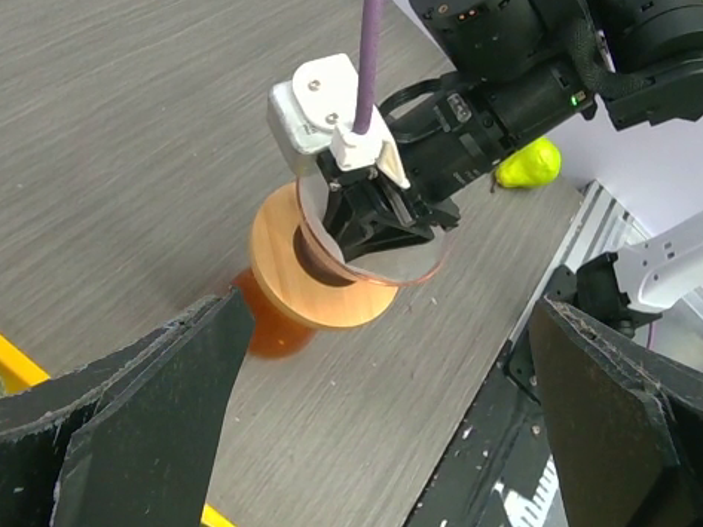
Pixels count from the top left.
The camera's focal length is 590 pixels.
[request] Which is further into the scene, the spot at (45, 505) or the spot at (315, 520)?
A) the spot at (315, 520) B) the spot at (45, 505)
[reply] A
[request] Compare the depth of the spot at (303, 302) and the spot at (604, 40). Which is farther?
A) the spot at (303, 302) B) the spot at (604, 40)
[reply] A
[request] Does the camera see the spot at (611, 471) at a greater distance than the spot at (601, 184)?
A) No B) Yes
[reply] A
[request] please estimate depth for the spot at (567, 138)
A) 1904 millimetres B) 4150 millimetres C) 401 millimetres D) 873 millimetres
[reply] D
[request] How much distance lies between the spot at (601, 184) and the spot at (45, 505), point to point?
A) 939 millimetres B) 480 millimetres
[reply] A
[request] What distance separates the spot at (567, 138) from the spot at (303, 302)?
A) 335 millimetres B) 631 millimetres
[reply] B
[request] Can you estimate how far the spot at (611, 471) is from the spot at (315, 520)?
A) 302 millimetres B) 440 millimetres
[reply] B
